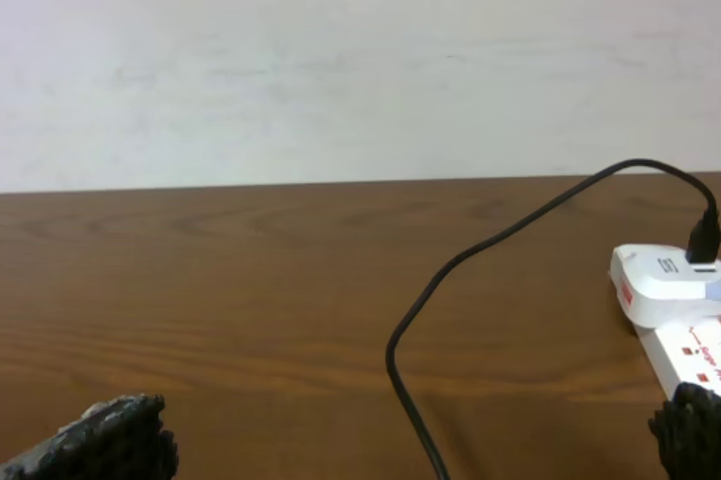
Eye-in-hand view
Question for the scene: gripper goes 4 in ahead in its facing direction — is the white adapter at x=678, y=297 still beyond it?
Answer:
yes
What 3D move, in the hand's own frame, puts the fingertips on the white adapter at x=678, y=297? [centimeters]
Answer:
right: 17 cm, down: 8 cm, forward: 20 cm
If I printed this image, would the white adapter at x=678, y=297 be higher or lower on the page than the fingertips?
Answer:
higher
